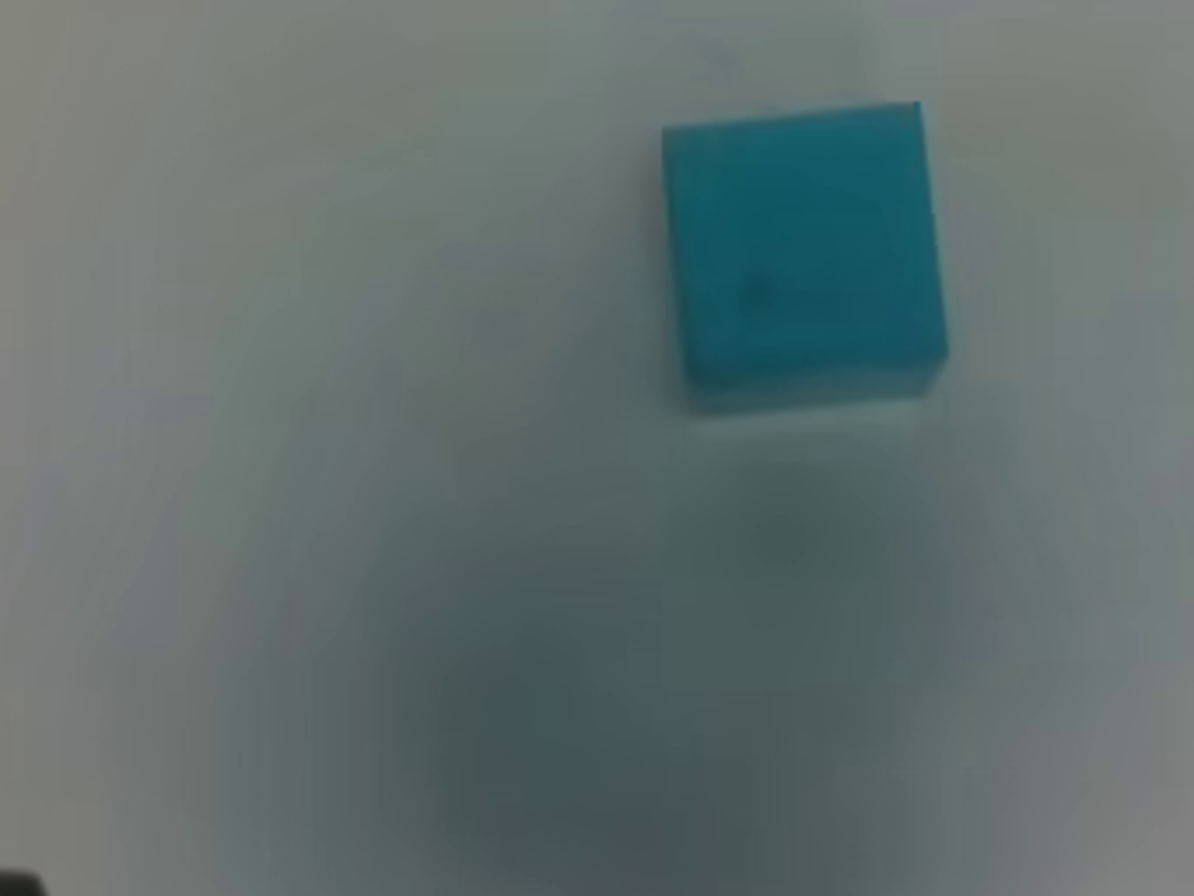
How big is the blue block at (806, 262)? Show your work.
True size: about 4.4 cm
Edges: (792, 118), (820, 400)
Size in pixels = sqrt((820 - 792)^2 + (400 - 118)^2) = 283 px
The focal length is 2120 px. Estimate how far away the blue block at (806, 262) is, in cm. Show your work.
Distance = focal length * true size / size in pixels = 2120 * 4.4 / 283 = 33.0 cm
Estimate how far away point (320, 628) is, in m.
0.343
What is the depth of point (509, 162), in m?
0.354
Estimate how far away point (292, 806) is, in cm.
33.9
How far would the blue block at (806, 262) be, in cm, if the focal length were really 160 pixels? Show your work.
Distance = focal length * true size / size in pixels = 160 * 4.4 / 283 = 2.5 cm
